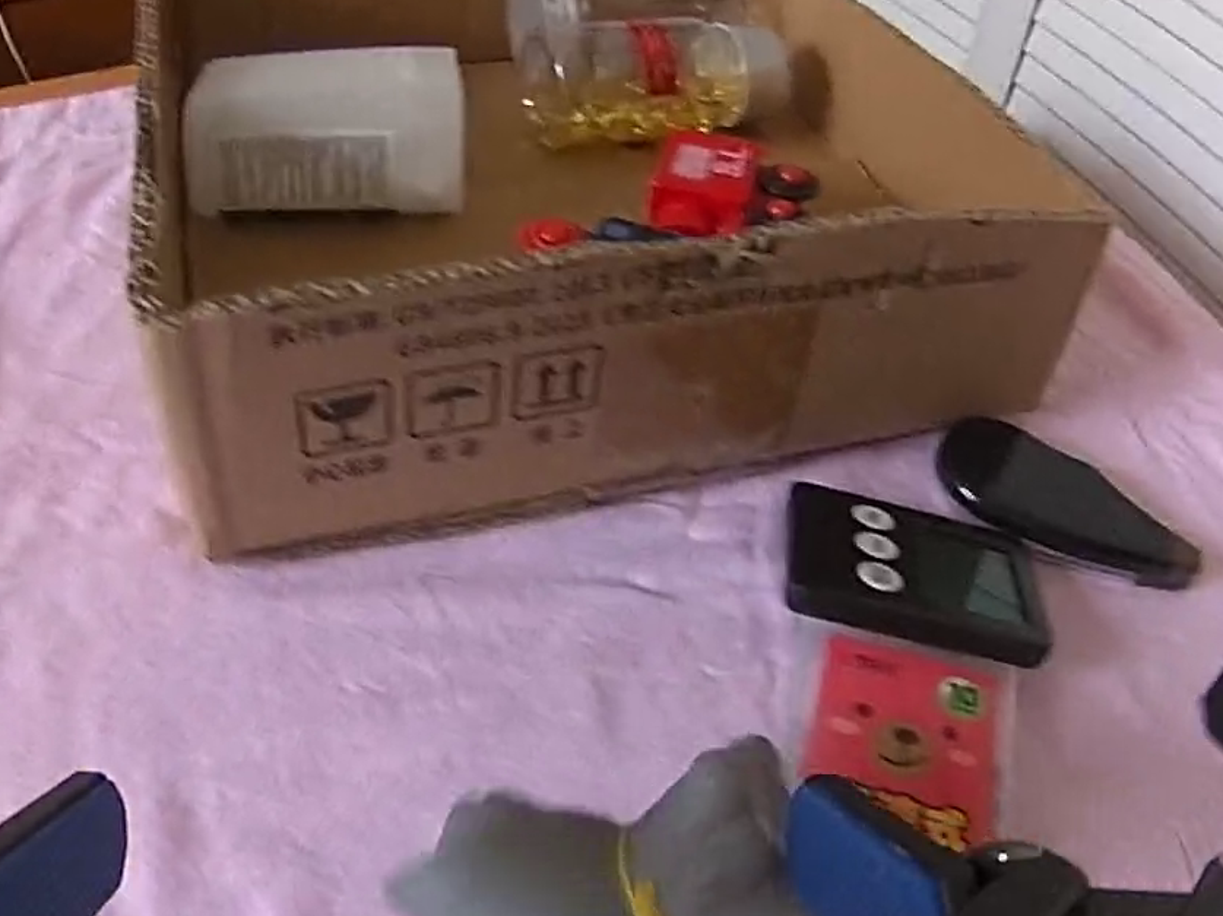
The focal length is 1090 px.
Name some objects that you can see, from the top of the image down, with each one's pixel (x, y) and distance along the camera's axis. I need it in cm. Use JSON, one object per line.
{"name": "clear plastic jar", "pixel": [617, 82], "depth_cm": 34.6}
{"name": "red toy", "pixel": [703, 184], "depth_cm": 30.0}
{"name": "black electronic timer", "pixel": [855, 561], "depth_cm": 24.7}
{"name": "red bear packet", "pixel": [922, 729], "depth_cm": 22.3}

